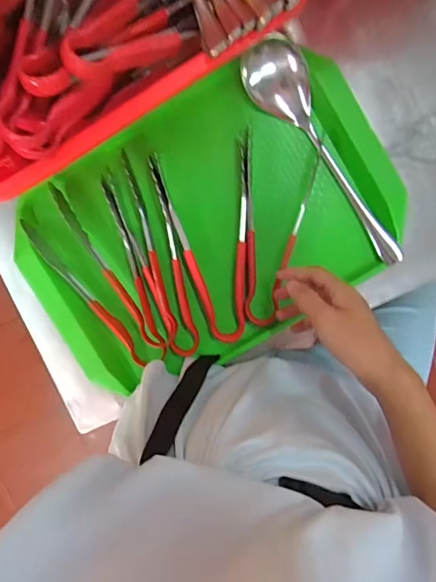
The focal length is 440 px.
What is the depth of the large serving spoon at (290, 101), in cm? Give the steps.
Edge pixels: (271, 34), (389, 265)
Actual size parallel to the image plane ≈ 29.2 cm
Size in the image = √((389 − 271)² + (265 − 34)²) = 259 px
Distance = focal length × actual size ÷ size in the image = 440 × 29.2 ÷ 259 = 49.6 cm
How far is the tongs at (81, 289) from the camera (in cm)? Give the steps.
Edge pixels: (48, 185), (164, 356)
Actual size parallel to the image plane ≈ 24.6 cm
Size in the image = √((164 − 48)² + (356 − 185)²) = 207 px
Distance = focal length × actual size ÷ size in the image = 440 × 24.6 ÷ 207 = 52.3 cm
